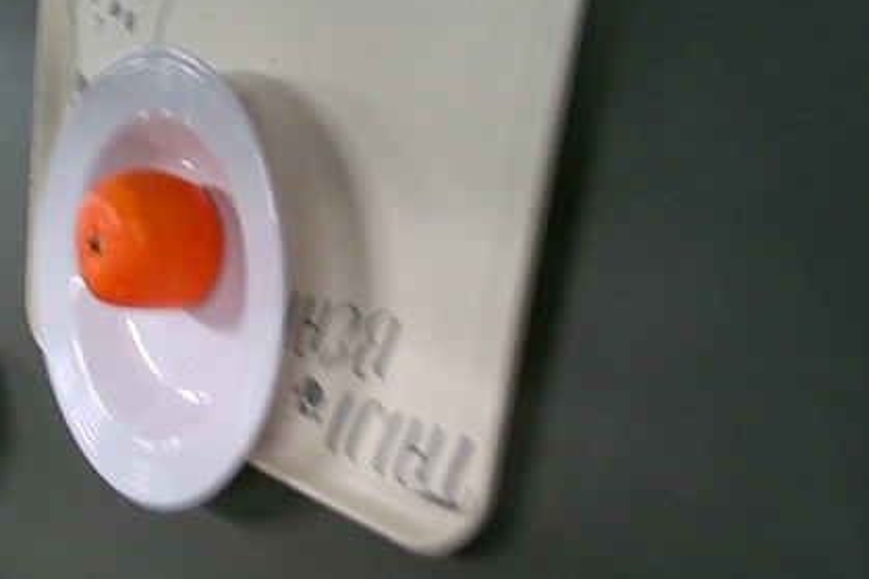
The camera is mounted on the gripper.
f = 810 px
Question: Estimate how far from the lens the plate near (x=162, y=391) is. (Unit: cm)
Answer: 45.2 centimeters

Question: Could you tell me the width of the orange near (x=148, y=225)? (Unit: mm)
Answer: 68 millimeters

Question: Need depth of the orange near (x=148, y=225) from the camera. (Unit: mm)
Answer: 366 millimeters

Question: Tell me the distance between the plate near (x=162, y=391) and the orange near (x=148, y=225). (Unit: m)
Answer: 0.115 meters

